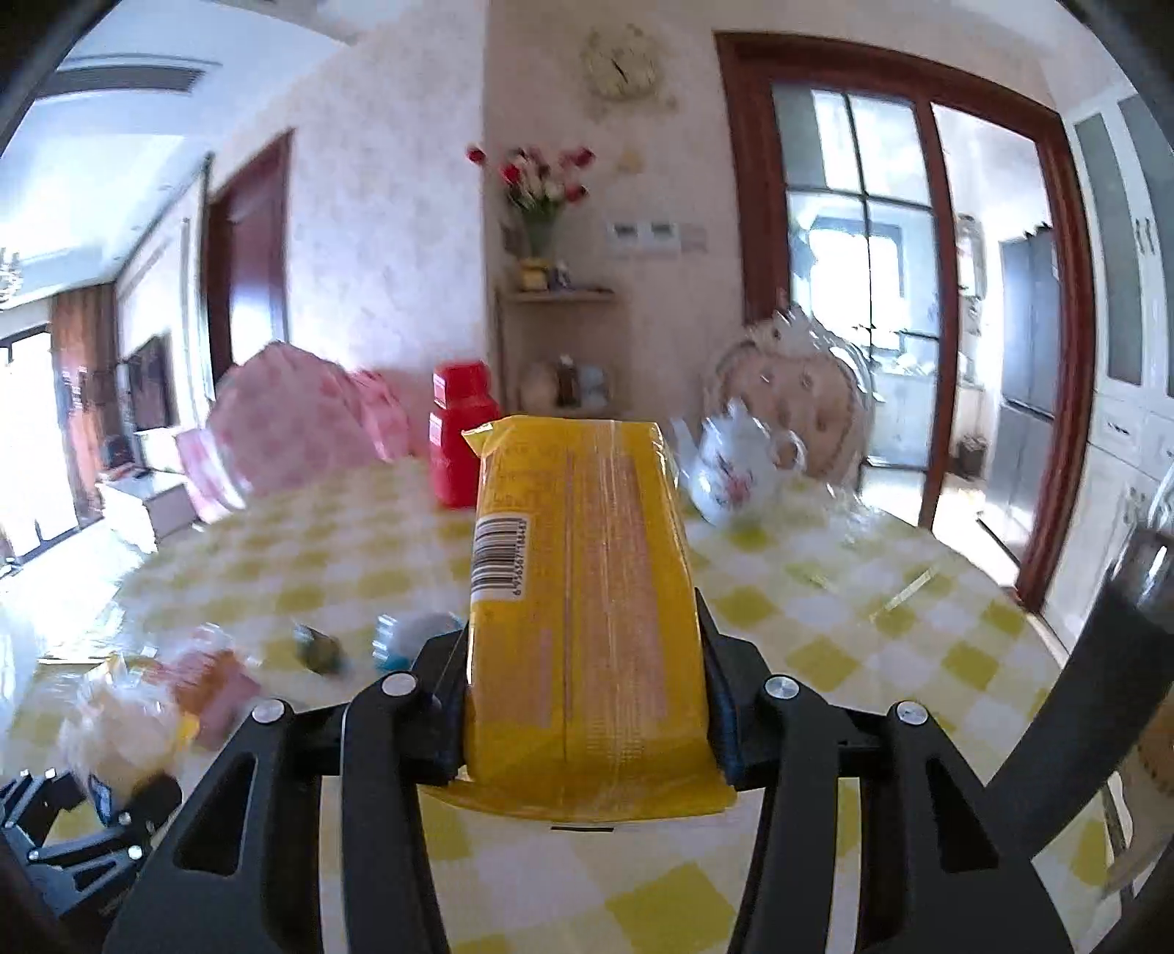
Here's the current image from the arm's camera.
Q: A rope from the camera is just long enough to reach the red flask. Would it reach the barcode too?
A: yes
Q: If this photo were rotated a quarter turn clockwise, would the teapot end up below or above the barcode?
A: below
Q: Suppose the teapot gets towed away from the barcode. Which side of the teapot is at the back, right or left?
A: left
